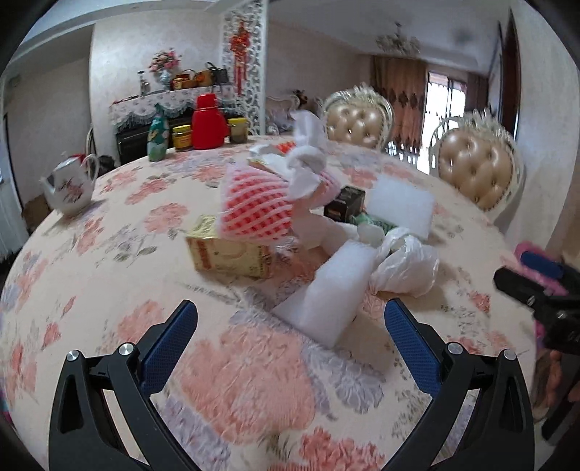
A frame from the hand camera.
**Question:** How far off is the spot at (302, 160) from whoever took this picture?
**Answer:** 8.0 inches

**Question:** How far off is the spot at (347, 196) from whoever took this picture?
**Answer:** 13.7 inches

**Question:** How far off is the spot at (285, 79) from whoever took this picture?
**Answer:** 124.2 inches

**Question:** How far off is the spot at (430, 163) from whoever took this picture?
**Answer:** 37.6 inches

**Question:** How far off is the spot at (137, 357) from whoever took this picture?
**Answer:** 2.4 inches

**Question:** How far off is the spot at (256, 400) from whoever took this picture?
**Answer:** 5.4 inches

